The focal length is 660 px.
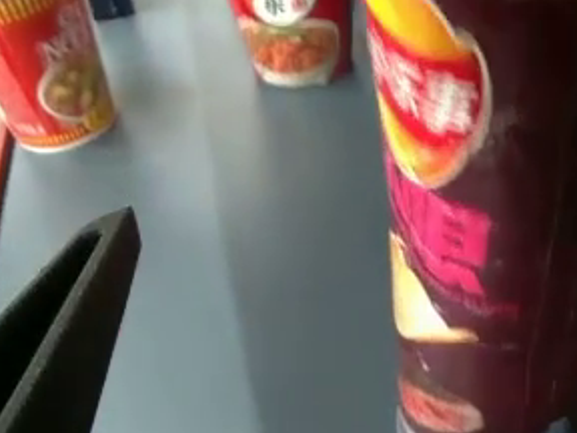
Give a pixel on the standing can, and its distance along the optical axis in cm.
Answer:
(513, 235), 13.9 cm

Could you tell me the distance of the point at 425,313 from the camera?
0.17 m

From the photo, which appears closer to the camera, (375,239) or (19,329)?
(19,329)

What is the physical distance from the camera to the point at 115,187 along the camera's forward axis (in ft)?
1.35

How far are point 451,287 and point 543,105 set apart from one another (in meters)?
0.06

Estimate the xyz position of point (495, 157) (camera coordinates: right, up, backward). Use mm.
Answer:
(41, 12, -127)

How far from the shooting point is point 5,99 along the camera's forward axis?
40.9 cm

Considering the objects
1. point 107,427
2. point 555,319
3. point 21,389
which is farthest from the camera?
point 107,427

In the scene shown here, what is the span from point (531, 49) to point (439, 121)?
0.02 metres

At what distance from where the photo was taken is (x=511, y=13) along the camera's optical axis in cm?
10.6

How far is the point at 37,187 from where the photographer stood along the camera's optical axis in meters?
0.42

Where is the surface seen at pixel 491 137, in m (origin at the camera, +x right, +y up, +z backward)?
(0.039, 0.015, -0.124)

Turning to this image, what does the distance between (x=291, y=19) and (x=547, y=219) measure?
1.002 ft

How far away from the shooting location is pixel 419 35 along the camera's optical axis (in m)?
0.12

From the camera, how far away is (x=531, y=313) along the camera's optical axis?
15.5 cm

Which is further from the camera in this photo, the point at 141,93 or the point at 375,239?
the point at 141,93

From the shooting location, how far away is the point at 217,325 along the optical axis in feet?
1.05

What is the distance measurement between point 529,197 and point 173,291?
0.24 m
